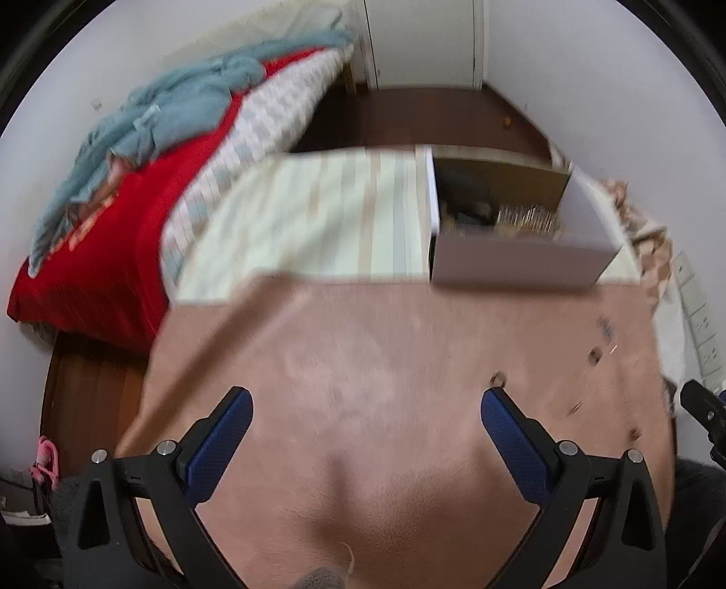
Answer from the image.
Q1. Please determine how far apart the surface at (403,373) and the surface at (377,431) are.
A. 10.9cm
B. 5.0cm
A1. B

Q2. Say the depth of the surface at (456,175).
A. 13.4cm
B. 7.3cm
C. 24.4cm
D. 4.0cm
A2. C

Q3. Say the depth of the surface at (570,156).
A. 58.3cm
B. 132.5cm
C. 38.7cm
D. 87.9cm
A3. D

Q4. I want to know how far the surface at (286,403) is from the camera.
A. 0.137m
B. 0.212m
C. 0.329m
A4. B

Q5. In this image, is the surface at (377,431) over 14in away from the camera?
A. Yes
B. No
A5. B

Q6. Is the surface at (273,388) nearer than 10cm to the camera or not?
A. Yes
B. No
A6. B

